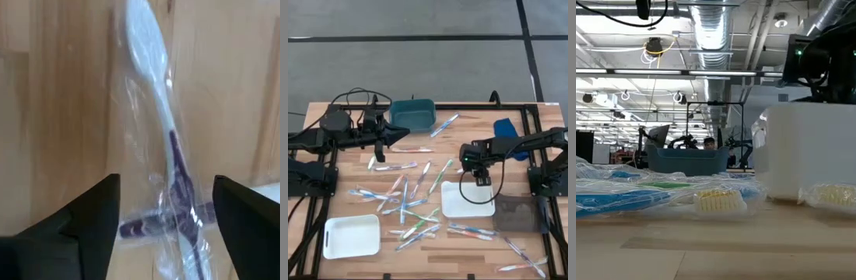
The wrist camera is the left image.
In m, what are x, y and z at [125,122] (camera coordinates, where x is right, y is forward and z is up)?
(-0.007, 0.120, 0.008)

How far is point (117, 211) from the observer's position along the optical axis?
0.096 meters

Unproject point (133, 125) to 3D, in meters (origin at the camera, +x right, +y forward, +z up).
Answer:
(-0.003, 0.121, 0.007)

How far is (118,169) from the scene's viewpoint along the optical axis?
124mm

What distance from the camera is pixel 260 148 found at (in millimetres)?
133

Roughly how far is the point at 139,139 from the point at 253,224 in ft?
0.209

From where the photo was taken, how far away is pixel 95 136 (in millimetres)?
119

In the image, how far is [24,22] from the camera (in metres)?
0.105

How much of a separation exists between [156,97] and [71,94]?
3.8 cm

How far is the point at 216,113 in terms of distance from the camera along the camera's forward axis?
0.125 meters

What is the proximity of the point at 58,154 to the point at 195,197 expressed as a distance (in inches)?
2.81

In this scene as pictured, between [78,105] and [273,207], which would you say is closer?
[273,207]

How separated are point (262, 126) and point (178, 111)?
0.150 ft

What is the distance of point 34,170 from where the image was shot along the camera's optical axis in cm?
11.9

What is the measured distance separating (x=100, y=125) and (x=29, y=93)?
3.4 cm

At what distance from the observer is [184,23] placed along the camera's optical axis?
11.4 centimetres

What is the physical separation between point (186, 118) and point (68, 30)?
0.065 m

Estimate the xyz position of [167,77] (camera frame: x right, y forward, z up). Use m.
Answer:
(0.013, 0.118, 0.029)

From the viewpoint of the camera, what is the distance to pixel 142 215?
0.428ft

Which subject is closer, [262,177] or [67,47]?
[67,47]

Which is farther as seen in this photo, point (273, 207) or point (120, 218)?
point (120, 218)

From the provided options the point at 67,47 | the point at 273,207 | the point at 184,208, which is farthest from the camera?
the point at 184,208

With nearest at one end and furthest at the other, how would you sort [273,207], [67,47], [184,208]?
1. [273,207]
2. [67,47]
3. [184,208]
